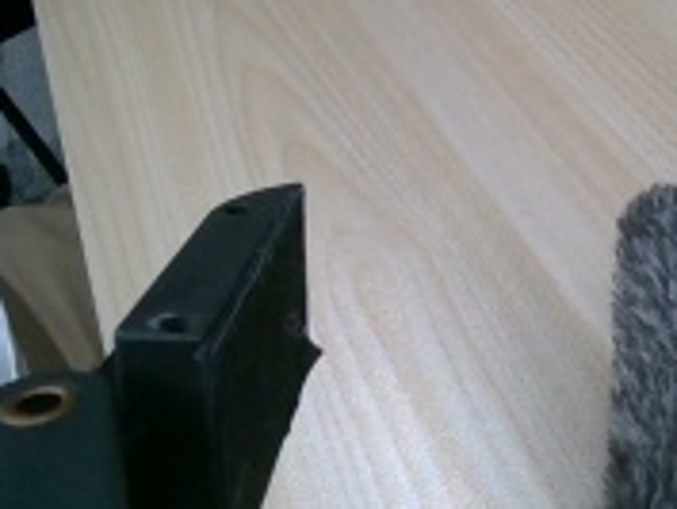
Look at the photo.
### What's the as-the-crow-flies distance from the spot at <357, 70> to the spot at <246, 499>? In inches, please.
7 in

### The spot at <181, 288> is how far from the camera? In inches, please.
3 in

### What's the distance from my viewpoint to the spot at <648, 40>? In inches, please.
8 in

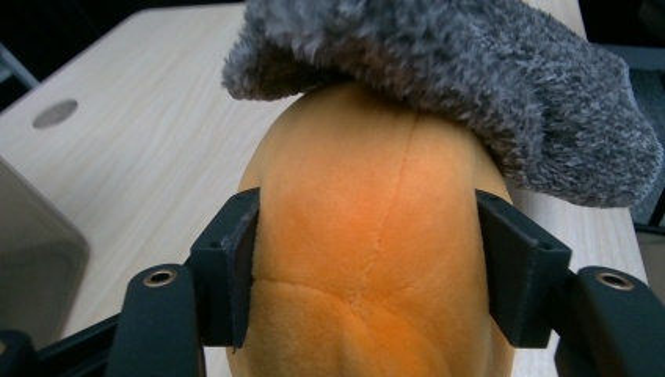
### What's the as-the-crow-flies distance from the cloth at pixel <439, 71> to the spot at <486, 341>? In inches, please.
3 in

### The plush at pixel <369, 236> is how far from the camera? In inches, please.
3 in

### What's the distance from my viewpoint to the spot at <422, 272>? In inches, please.
3 in

